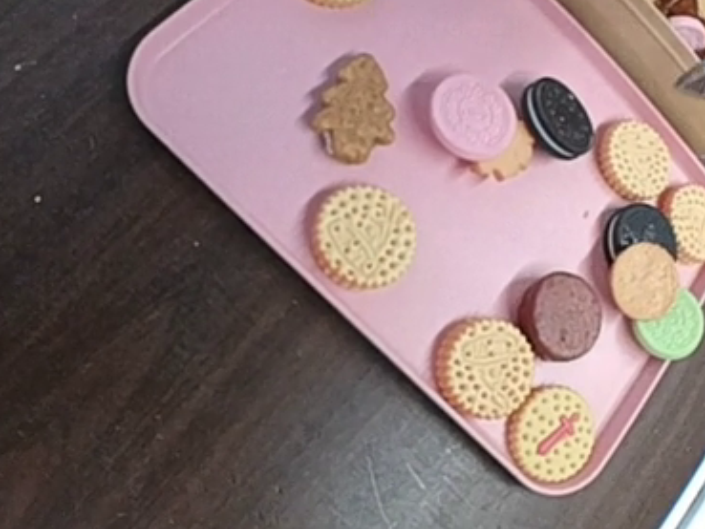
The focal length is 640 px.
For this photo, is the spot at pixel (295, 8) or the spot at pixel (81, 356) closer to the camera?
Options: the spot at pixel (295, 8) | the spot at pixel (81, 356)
the spot at pixel (81, 356)

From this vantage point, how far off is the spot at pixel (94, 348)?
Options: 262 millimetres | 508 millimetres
262 millimetres

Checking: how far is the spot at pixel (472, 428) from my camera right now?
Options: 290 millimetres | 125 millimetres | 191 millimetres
290 millimetres

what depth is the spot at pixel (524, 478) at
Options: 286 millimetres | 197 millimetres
286 millimetres

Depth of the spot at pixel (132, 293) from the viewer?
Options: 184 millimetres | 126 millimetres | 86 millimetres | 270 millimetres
270 millimetres

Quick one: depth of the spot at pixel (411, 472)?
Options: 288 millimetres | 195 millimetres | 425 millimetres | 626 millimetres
288 millimetres

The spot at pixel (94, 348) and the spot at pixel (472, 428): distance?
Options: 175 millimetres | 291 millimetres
175 millimetres

